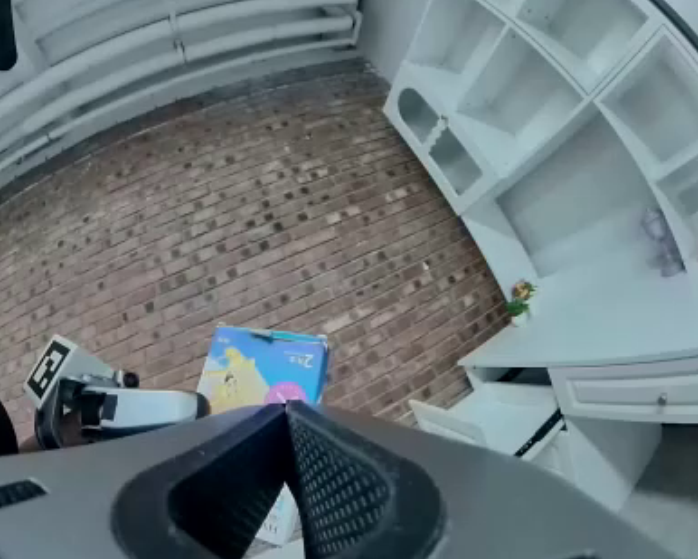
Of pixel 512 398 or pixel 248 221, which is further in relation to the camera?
pixel 248 221

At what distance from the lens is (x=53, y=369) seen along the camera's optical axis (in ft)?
0.474

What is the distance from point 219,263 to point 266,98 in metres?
0.987

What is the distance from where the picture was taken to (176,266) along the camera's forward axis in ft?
3.110

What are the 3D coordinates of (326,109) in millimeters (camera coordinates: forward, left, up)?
(1352, 91, 929)

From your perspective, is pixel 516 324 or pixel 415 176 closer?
pixel 516 324

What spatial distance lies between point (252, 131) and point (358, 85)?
752mm

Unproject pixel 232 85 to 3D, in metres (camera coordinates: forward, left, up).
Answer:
(1.265, 0.622, 1.123)

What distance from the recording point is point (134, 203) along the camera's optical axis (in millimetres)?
958

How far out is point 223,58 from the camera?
1.154 meters

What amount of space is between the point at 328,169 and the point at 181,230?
0.727 m

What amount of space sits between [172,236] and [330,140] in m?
0.891

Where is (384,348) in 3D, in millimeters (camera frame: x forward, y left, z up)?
(1085, -142, -269)

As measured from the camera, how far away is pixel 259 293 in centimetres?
101.2

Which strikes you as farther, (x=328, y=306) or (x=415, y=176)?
(x=415, y=176)

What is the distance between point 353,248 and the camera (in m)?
1.162

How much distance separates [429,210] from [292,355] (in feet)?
4.153

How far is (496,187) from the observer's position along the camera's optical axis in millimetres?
997

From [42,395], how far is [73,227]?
1.279 m

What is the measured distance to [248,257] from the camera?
1037 millimetres

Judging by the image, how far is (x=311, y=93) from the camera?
1.367 m
